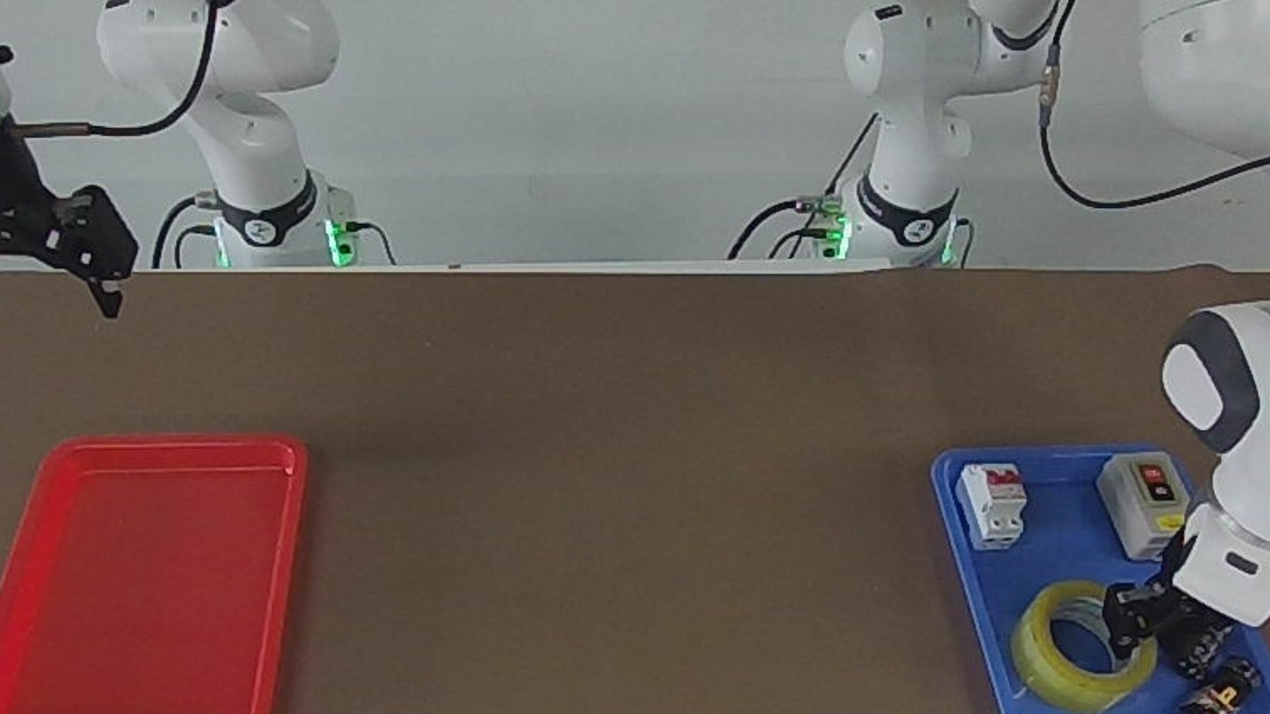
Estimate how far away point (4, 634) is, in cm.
93.2
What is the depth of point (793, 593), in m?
0.997
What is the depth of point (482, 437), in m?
1.102
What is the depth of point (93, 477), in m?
1.049
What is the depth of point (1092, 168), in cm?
193.9
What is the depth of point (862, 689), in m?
0.940
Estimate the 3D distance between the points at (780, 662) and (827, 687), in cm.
4.7
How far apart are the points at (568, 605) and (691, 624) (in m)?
0.118
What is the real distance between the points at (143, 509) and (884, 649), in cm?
74.0
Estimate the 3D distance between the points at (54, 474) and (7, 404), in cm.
14.3
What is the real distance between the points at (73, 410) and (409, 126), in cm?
89.1
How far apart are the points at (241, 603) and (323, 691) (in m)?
0.125
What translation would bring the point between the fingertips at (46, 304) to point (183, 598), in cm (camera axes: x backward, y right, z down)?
-25.4, -0.5, 23.7
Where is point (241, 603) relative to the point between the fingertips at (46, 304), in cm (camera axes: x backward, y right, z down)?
-25.4, 4.9, 24.2
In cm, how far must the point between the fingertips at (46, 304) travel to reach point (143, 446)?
35.5
